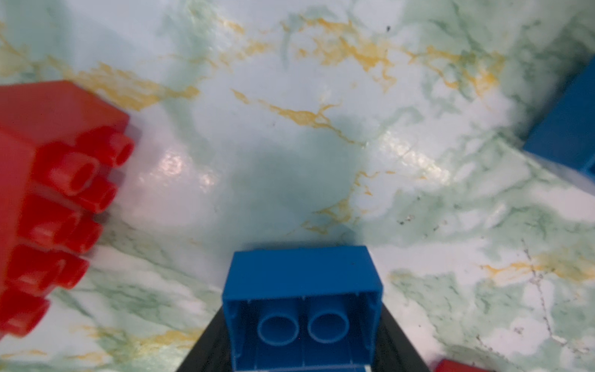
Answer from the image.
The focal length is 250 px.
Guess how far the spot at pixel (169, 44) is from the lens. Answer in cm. It's 7.1 cm away.
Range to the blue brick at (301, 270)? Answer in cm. Depth: 8.6 cm.
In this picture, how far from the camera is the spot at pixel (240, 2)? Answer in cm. It's 6.7 cm away.
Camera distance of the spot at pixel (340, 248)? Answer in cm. Somewhere near 9.3 cm.
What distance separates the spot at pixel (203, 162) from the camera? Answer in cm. 8.5 cm.
